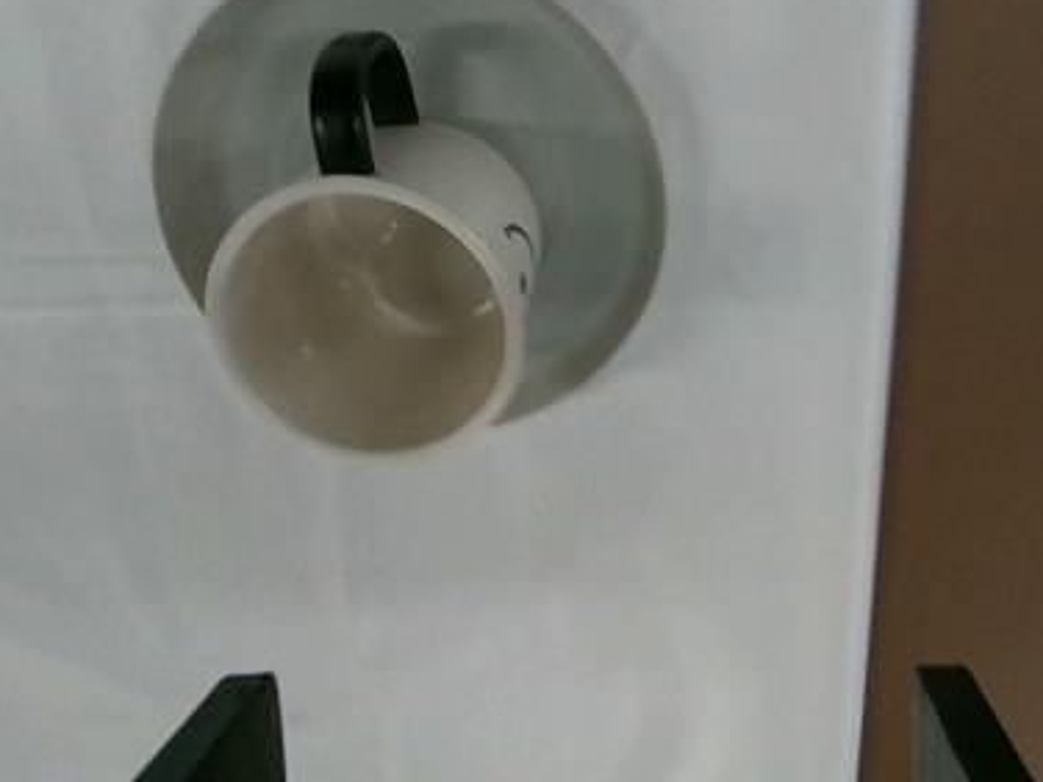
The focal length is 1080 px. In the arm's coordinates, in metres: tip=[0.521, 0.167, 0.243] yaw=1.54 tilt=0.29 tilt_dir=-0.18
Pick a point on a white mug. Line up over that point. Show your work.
White mug: at (370, 287)
Going straight down, the gripper lands at: (662, 197)
Error right in the image ≈ -0.105 m
Error up in the image ≈ -0.029 m
Image right, in the arm's axes = (cos(yaw), sin(yaw)) = (cos(1.54), sin(1.54)) = (0.031, 1.000)
Image up, in the arm's axes = (-sin(yaw), cos(yaw)) = (-1.000, 0.031)
Move = error right * image right + error up * image up = -0.105 * (0.031, 1.000) + (-0.029) * (-1.000, 0.031) = (0.026, -0.106) m
Goal = tip + move = (0.521, 0.167) + (0.026, -0.106) = (0.547, 0.061) m
Length of the move = sqrt(0.026^2 + (-0.106)^2) = 0.109 m
Lined up to begin with (within 0.02 m)? 0.109 >= 0.02, so no
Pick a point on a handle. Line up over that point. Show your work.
Handle: at (359, 73)
Going straight down, the gripper lands at: (662, 197)
Error right in the image ≈ -0.085 m
Error up in the image ≈ 0.057 m
Image right, in the arm's axes = (cos(yaw), sin(yaw)) = (cos(1.54), sin(1.54)) = (0.031, 1.000)
Image up, in the arm's axes = (-sin(yaw), cos(yaw)) = (-1.000, 0.031)
Move = error right * image right + error up * image up = -0.085 * (0.031, 1.000) + 0.057 * (-1.000, 0.031) = (-0.060, -0.083) m
Goal = tip + move = (0.521, 0.167) + (-0.060, -0.083) = (0.461, 0.084) m
Length of the move = sqrt((-0.060)^2 + (-0.083)^2) = 0.102 m
Lined up to begin with (within 0.02 m)? 0.102 >= 0.02, so no
